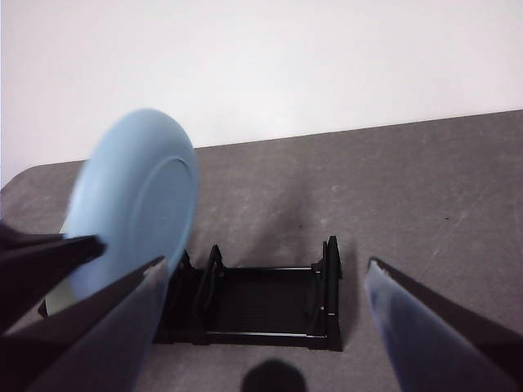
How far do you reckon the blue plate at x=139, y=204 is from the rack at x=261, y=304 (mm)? 272 millimeters.
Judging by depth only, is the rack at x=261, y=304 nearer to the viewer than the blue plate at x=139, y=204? No.
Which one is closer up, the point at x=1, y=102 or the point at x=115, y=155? The point at x=115, y=155.
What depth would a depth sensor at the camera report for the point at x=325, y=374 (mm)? 433 millimeters.
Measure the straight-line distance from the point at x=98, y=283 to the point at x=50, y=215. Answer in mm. 628 millimeters.
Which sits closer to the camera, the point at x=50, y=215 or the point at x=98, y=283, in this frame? The point at x=98, y=283.
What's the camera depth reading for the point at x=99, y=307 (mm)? 90 millimeters.
